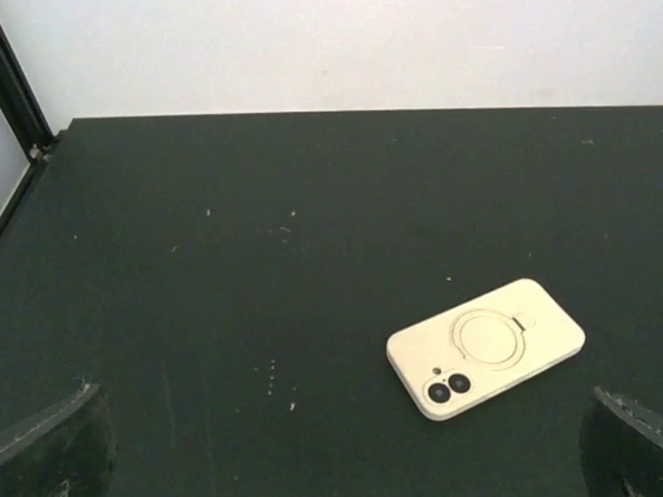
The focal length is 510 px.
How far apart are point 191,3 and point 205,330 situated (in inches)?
13.75

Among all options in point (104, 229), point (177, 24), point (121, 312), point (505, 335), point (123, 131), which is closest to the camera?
point (505, 335)

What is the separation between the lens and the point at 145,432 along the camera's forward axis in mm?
360

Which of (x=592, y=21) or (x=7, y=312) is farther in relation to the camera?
(x=592, y=21)

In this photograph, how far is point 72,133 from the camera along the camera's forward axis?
60.8 centimetres

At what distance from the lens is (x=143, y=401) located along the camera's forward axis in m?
0.38

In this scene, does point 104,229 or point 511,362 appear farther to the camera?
point 104,229

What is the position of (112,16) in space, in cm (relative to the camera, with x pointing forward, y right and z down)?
(54.4, -23.4, -24.8)

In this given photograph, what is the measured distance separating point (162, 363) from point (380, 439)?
0.18m

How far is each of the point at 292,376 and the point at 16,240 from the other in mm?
306

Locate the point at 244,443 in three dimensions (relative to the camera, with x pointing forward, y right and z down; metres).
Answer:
(0.354, -0.060, 0.135)

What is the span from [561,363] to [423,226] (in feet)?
0.58

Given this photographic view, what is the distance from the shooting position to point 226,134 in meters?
0.60

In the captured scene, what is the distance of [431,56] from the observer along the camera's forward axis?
0.59 m

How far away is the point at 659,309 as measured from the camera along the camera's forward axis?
425mm

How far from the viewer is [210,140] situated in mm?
593

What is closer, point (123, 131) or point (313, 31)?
point (313, 31)

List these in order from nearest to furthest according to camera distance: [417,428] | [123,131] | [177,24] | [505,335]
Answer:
[417,428] → [505,335] → [177,24] → [123,131]

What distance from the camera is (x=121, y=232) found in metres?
0.49

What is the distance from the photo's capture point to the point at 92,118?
2.056 feet

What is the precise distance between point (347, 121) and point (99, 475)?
0.57 metres

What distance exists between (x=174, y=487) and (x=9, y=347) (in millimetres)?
187

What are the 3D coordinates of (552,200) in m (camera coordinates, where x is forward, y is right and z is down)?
(0.519, 0.228, -0.050)
